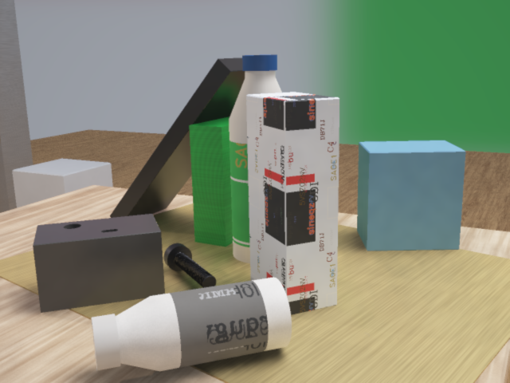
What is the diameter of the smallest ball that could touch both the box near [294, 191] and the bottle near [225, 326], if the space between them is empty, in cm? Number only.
2.3
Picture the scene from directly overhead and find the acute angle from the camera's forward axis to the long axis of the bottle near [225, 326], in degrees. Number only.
71
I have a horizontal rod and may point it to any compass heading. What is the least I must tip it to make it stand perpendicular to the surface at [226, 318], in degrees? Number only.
30
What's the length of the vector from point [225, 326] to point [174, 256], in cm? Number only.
16.8
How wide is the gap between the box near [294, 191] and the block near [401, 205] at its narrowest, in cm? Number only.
8.9
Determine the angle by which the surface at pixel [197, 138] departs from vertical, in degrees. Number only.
0
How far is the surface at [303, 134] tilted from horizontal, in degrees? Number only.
90
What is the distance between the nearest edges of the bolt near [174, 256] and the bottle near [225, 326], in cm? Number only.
6.4
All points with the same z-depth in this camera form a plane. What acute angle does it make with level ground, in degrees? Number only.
76
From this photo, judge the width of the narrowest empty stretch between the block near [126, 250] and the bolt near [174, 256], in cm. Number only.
0.7
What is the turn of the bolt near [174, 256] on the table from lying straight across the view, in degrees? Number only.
61
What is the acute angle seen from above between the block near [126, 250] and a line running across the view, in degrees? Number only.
17
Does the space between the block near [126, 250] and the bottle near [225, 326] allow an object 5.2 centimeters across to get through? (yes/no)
yes
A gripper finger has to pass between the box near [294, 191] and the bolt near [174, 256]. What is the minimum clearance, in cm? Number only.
3.3
